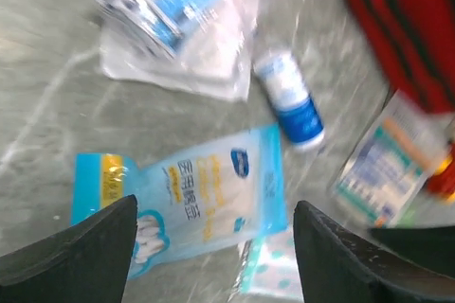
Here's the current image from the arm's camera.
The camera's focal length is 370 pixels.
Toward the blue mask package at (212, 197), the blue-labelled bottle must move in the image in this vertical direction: down.
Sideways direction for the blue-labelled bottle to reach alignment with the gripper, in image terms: left.
